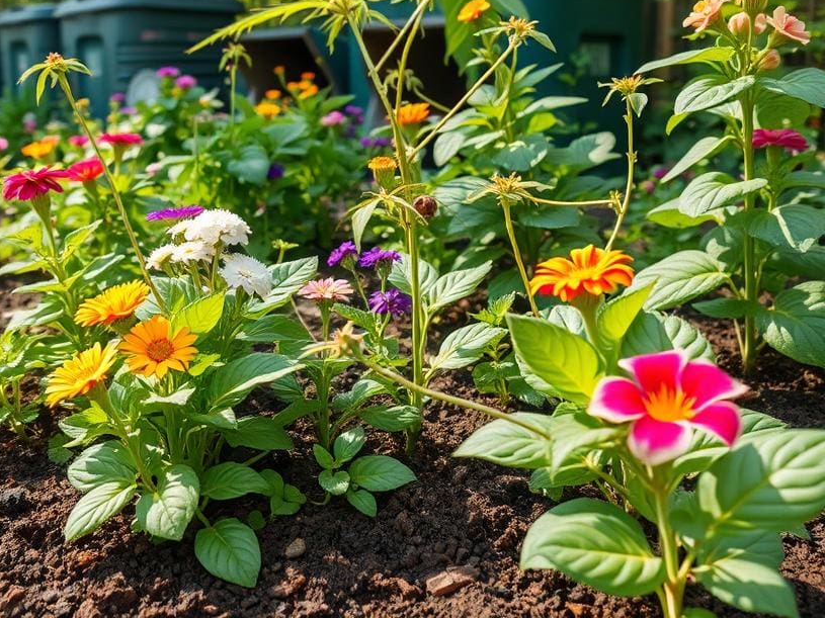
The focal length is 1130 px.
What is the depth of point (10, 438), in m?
0.83
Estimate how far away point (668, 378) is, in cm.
59.2
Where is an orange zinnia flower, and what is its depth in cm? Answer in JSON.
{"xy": [582, 273], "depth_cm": 64.0}
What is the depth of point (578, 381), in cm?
63.4
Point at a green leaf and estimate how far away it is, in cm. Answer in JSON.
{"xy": [594, 548], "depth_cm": 60.6}
